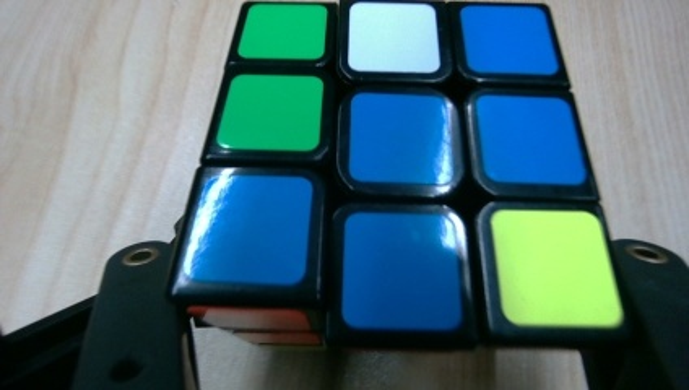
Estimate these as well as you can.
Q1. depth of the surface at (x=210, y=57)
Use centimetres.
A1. 13.5 centimetres

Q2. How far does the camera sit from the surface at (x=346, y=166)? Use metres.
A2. 0.063 metres

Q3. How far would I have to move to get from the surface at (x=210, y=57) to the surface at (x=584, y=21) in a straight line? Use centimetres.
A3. 14.9 centimetres

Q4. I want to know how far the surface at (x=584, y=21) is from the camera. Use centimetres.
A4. 14.1 centimetres

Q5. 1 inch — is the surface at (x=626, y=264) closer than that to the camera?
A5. No

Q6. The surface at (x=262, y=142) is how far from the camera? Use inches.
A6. 2.5 inches

